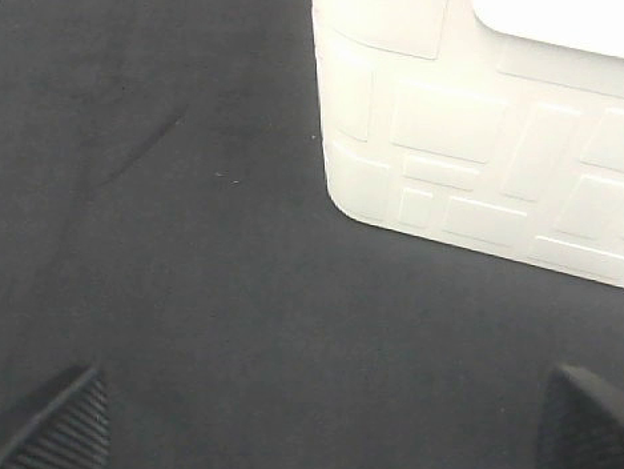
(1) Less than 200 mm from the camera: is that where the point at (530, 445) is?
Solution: No
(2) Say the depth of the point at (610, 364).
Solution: ~340 mm
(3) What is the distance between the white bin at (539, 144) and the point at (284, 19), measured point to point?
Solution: ~270 mm
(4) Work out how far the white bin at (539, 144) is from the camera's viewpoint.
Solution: ~288 mm
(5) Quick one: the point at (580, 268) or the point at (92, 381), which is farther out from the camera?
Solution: The point at (580, 268)
